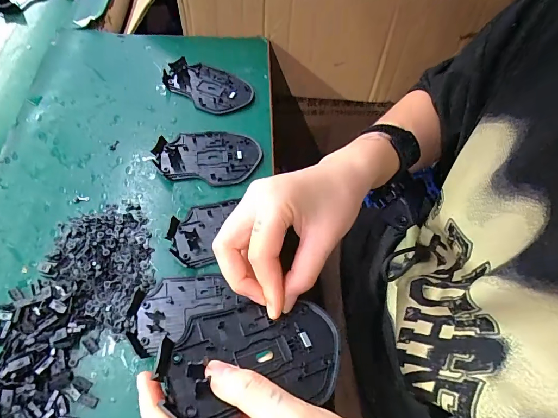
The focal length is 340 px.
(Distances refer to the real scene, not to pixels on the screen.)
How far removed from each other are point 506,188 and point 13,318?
0.395 m

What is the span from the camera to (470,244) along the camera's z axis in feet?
0.890

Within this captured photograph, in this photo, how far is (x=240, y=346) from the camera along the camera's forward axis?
8.63 inches

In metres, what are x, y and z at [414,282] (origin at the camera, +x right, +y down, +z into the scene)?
(0.125, 0.068, 0.320)

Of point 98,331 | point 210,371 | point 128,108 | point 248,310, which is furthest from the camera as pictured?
point 128,108

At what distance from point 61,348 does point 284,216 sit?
0.217m

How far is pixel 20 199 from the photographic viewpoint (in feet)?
1.134

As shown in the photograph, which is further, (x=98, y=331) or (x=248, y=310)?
(x=98, y=331)

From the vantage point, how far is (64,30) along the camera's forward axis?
0.486 metres

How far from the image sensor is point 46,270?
1.009 feet

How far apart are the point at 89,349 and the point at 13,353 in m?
0.053

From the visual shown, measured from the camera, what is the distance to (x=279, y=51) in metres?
0.516

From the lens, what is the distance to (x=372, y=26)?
507 mm

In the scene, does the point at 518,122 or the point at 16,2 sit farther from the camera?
the point at 16,2

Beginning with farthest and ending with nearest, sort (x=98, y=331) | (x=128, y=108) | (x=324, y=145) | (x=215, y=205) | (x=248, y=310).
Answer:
(x=324, y=145)
(x=128, y=108)
(x=215, y=205)
(x=98, y=331)
(x=248, y=310)

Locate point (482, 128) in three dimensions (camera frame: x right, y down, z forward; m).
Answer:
(0.162, -0.064, 0.278)

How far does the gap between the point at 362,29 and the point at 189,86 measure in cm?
26.9

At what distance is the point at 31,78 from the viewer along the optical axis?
0.436 m

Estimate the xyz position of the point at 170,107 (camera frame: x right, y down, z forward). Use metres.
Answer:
(-0.136, -0.127, 0.427)

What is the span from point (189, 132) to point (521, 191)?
0.327 meters

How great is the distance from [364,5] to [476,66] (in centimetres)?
24.9

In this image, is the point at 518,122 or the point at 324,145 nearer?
the point at 518,122

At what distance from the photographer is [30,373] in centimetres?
26.0
